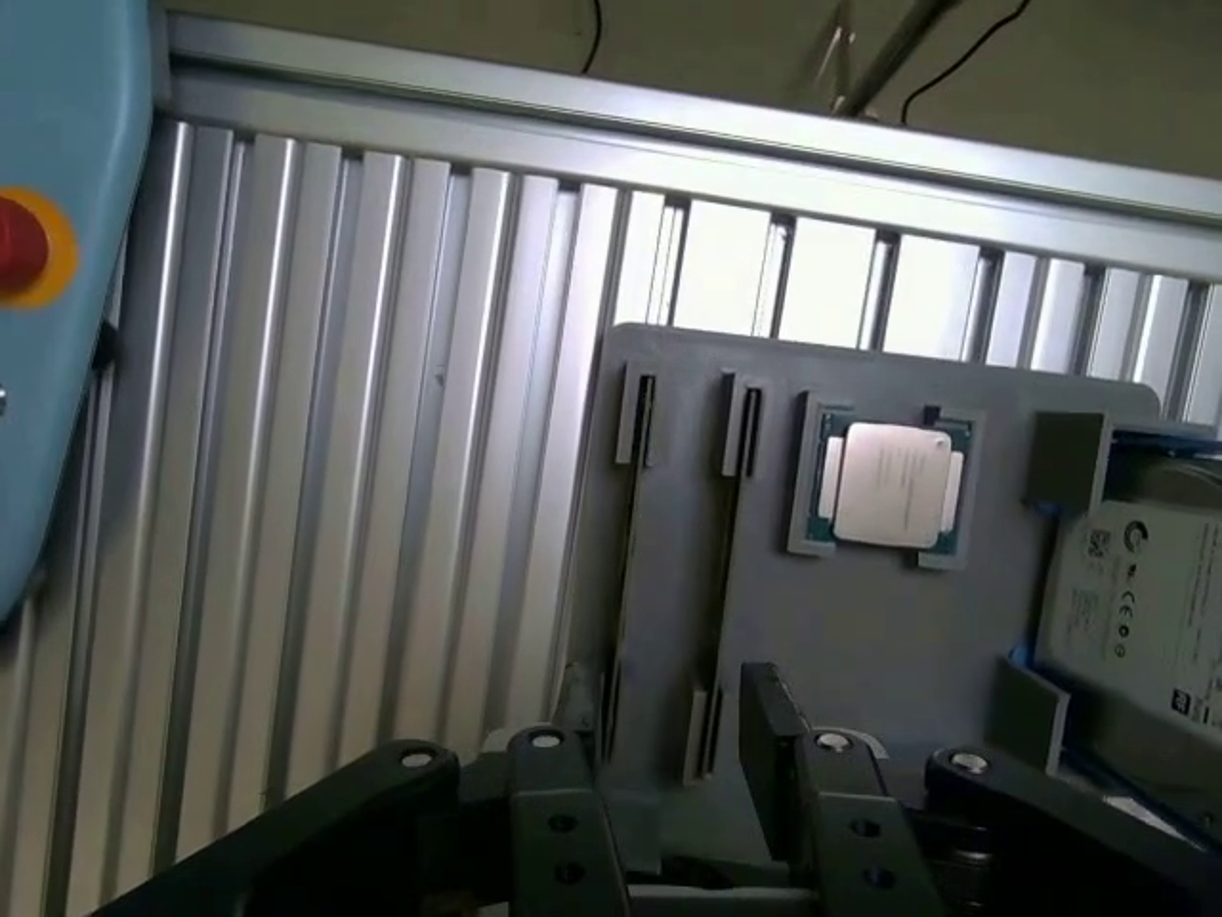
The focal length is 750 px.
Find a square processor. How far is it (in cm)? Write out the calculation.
Position in the image: (892, 486)
Edges: (824, 475), (955, 494)
Apparent size = √((955 − 824)² + (494 − 475)²) = 132 px
Actual size ≈ 4.7 cm
Distance = focal length × actual size ÷ apparent size = 750 × 4.7 ÷ 132 = 26.7 cm
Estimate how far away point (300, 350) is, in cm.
28.0
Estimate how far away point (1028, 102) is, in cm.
112.8
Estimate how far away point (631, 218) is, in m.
0.278
